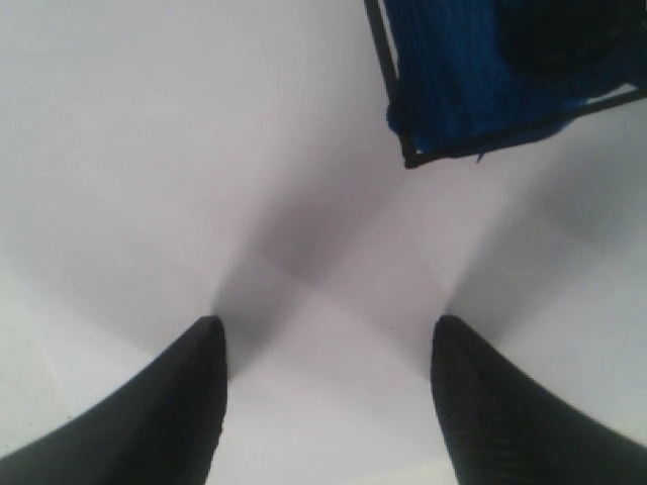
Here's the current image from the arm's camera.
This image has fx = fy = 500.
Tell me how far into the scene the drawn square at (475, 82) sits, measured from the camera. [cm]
10.1 cm
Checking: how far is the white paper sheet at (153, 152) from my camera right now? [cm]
11.2 cm
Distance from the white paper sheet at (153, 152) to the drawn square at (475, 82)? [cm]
7.1 cm
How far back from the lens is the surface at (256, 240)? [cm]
11.6 cm
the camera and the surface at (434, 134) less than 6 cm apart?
no
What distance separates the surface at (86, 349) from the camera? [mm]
122 mm
